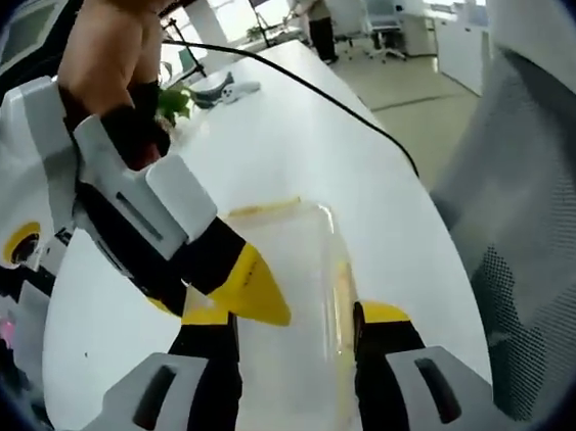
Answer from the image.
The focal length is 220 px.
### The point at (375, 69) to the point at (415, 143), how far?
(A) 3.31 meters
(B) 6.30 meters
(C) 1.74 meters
C

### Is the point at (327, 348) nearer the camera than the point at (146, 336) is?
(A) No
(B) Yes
B

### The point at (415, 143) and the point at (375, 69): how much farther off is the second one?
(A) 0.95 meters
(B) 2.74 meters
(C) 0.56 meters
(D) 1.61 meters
A

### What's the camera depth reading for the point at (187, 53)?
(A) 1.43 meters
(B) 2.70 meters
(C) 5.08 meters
A

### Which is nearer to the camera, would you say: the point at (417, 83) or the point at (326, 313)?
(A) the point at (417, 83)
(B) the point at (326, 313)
B

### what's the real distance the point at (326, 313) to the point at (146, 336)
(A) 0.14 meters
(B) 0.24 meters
B

